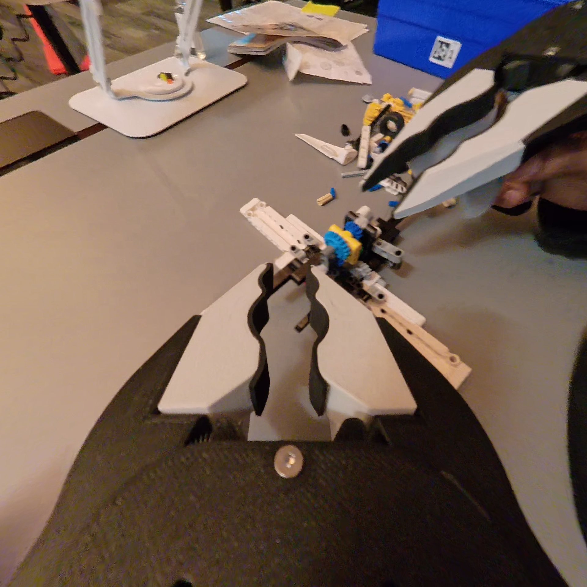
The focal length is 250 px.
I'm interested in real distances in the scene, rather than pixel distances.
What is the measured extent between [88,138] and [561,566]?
0.558 m

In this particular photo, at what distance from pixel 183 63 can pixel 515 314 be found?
569mm

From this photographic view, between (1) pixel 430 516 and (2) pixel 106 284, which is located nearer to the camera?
(1) pixel 430 516

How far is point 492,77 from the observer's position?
0.151 meters

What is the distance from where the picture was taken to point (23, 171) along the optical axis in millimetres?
278

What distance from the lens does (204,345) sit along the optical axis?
0.082 m

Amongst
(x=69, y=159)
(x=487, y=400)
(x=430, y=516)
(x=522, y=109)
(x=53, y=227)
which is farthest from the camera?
(x=69, y=159)

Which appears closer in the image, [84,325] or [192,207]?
[84,325]

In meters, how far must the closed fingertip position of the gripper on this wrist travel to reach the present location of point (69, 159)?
0.332

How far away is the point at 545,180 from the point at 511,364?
13.9 centimetres

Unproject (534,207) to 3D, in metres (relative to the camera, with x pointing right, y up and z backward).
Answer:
(0.263, 0.094, -0.269)

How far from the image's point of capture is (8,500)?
13.8cm

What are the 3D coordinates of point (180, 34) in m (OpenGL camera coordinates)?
(-0.171, 0.393, -0.374)

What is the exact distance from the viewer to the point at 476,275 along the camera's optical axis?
0.224 metres

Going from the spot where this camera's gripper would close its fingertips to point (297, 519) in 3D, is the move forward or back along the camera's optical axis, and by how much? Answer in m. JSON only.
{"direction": "back", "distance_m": 0.110}

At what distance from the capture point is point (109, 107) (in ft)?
1.130

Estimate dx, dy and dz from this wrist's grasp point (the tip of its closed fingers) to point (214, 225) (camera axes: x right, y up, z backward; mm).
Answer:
(-79, 53, -93)

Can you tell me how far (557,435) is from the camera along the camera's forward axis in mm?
161

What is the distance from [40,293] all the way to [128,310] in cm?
7.8

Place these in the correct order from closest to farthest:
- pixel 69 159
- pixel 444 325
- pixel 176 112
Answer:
pixel 444 325, pixel 69 159, pixel 176 112

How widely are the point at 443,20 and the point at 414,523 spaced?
0.602 m

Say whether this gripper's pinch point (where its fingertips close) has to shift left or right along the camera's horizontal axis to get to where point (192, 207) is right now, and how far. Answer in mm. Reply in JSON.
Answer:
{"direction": "left", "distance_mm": 106}

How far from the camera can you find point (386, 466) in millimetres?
50

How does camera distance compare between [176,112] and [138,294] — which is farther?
[176,112]

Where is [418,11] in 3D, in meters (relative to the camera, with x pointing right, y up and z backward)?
(0.197, 0.445, -0.388)

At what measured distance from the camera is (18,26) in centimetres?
228.5

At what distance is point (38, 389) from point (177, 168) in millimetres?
247
